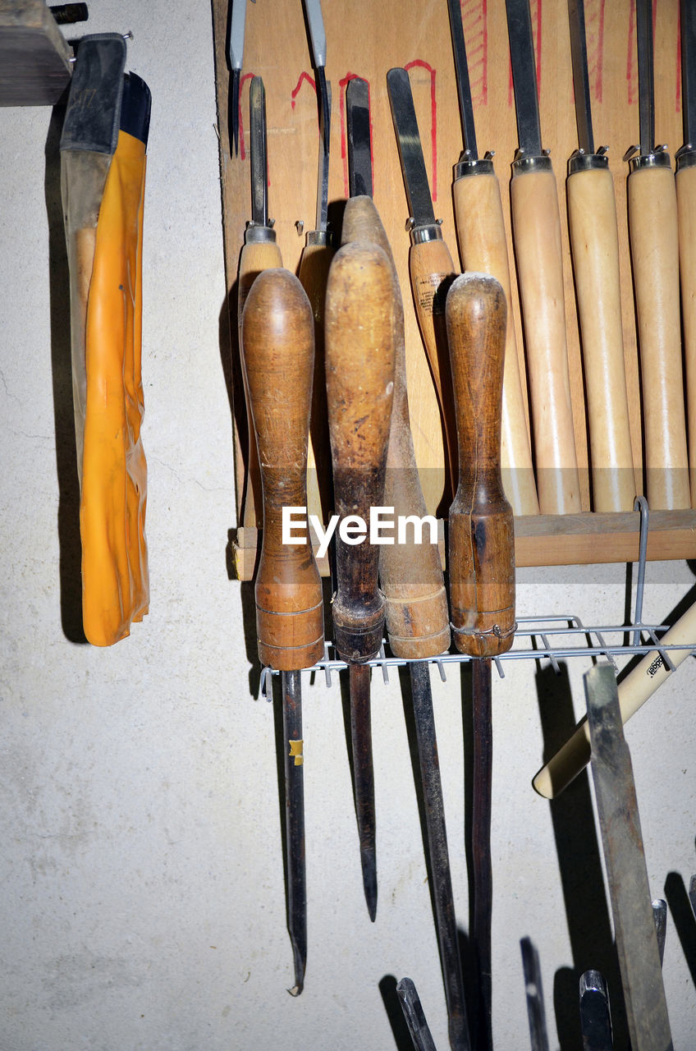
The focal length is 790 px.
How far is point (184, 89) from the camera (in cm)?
59.4
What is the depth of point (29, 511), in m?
0.62
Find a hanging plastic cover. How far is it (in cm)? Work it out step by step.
Pixel: (107, 328)
Endpoints: (102, 34), (111, 644)
Size in the image = √((111 - 102)² + (644 - 34)²) = 610 px
Real size ≈ 38.5 cm
Depth = focal length × real size / size in the image = 790 × 38.5 / 610 = 49.9 cm
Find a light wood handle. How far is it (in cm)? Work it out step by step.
Pixel: (403, 490)
Endpoints: (368, 197), (422, 657)
Size in the image = √((422 - 368)² + (657 - 197)²) = 463 px
Real size ≈ 27.9 cm
Depth = focal length × real size / size in the image = 790 × 27.9 / 463 = 47.6 cm
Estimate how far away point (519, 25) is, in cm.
54.9
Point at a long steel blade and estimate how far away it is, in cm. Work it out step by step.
Pixel: (296, 823)
Endpoints: (290, 672), (299, 990)
Size in the image = √((299 - 290)² + (990 - 672)²) = 318 px
Real size ≈ 21.3 cm
Depth = focal length × real size / size in the image = 790 × 21.3 / 318 = 52.9 cm
